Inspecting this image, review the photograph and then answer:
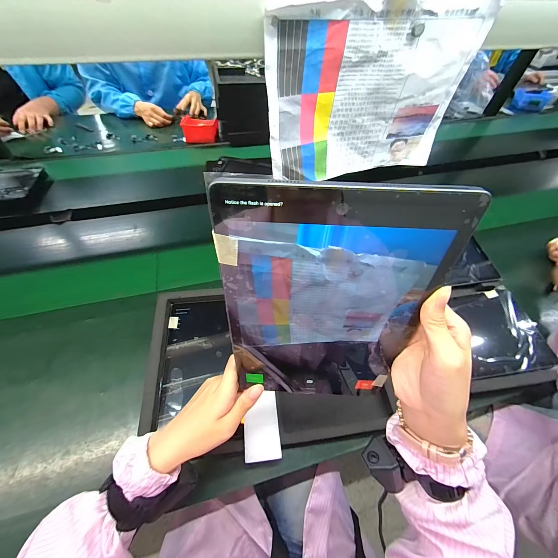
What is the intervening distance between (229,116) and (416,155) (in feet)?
2.596

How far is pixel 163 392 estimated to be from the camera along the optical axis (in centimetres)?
43.1

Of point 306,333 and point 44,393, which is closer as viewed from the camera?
point 306,333

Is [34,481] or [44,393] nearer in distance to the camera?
[34,481]

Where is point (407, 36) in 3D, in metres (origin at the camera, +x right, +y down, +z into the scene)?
(0.155, -0.292, 0.305)

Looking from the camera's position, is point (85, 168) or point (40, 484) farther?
point (85, 168)

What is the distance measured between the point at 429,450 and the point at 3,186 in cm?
110.8

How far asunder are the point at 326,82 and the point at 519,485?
0.831 meters

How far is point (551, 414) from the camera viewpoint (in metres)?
0.560

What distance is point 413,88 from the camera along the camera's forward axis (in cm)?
35.7

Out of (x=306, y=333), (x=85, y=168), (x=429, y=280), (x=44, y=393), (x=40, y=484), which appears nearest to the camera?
(x=429, y=280)

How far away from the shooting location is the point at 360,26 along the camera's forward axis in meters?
0.287

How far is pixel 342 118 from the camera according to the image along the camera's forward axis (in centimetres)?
36.9

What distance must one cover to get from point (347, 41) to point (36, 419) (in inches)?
27.40

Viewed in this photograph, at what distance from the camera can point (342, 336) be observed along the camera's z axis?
237mm

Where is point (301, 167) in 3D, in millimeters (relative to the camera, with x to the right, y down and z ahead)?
(34, -171, 389)

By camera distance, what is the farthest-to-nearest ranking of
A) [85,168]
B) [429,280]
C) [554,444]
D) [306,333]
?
[85,168] → [554,444] → [306,333] → [429,280]

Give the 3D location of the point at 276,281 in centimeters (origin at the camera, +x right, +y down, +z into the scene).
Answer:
(-0.2, 0.2, 19.9)

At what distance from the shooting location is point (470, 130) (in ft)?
4.455

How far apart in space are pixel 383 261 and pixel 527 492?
2.311 feet

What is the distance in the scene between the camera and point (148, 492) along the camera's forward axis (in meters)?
0.257

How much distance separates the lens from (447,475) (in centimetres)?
22.0
